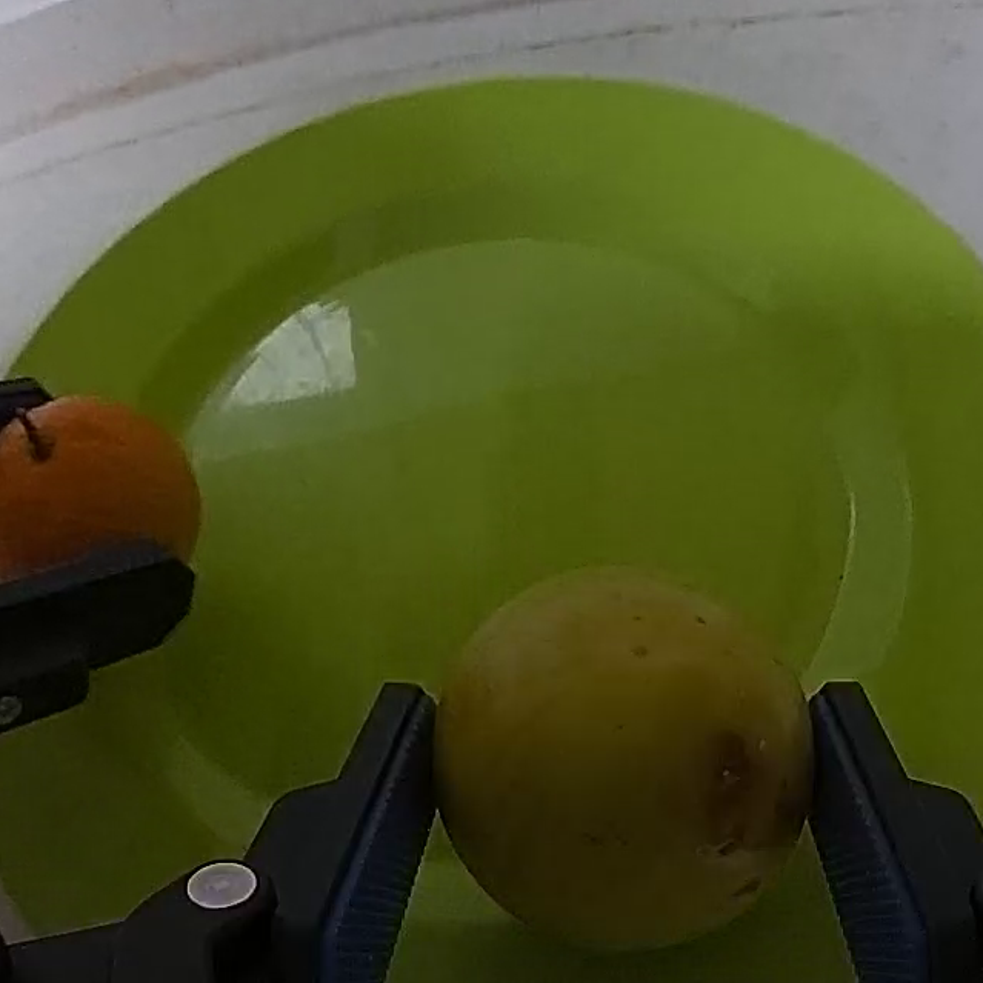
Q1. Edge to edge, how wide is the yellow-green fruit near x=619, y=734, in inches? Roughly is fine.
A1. 2

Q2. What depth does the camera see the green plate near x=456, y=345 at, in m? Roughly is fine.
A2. 0.20

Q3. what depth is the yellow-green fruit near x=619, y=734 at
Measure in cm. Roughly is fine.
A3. 10

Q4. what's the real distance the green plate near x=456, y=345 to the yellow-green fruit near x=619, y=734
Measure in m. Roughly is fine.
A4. 0.12

